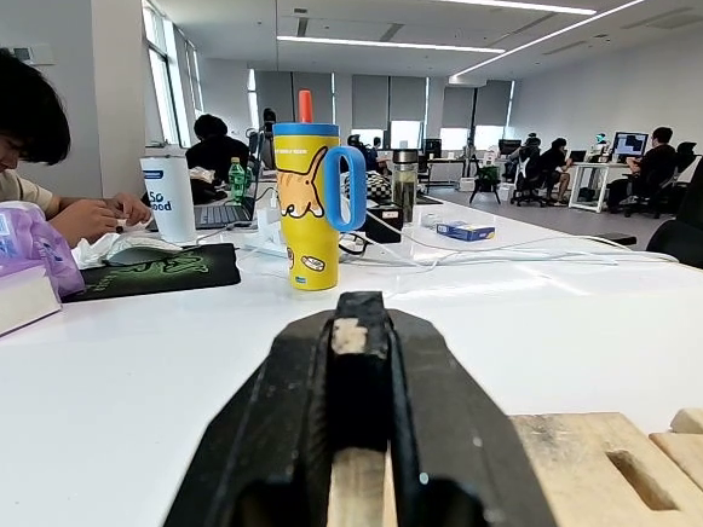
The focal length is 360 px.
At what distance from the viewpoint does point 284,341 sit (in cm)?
7.3

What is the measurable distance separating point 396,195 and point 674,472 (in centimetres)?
65.4

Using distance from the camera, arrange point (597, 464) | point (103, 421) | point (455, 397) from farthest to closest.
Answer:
point (103, 421) > point (597, 464) > point (455, 397)

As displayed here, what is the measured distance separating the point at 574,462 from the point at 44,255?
52.8cm

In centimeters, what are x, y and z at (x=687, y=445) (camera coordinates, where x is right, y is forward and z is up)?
(17.1, 17.5, -9.2)

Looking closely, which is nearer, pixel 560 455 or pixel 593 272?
pixel 560 455

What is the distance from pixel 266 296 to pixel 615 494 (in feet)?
1.134

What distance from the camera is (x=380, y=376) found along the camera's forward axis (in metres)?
0.071

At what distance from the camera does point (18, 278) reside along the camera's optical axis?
1.234 feet

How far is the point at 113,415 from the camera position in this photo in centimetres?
23.1

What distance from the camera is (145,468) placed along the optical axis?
0.629 ft

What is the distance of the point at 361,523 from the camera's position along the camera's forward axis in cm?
7.7

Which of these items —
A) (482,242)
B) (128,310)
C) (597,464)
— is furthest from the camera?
(482,242)

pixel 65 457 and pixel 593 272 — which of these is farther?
pixel 593 272

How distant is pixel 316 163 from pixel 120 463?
0.316 metres

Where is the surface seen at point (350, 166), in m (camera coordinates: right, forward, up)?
(-0.001, 0.411, 0.106)

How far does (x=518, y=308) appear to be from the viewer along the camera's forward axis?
1.259 feet

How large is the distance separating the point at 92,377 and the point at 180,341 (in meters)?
0.069

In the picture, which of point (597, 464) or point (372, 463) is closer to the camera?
point (372, 463)

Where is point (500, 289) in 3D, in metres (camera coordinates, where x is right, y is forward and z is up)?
(0.178, 0.433, -0.031)

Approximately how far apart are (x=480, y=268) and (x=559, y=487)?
38.4 centimetres

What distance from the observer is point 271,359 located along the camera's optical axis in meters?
0.068

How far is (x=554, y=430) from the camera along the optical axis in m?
0.177
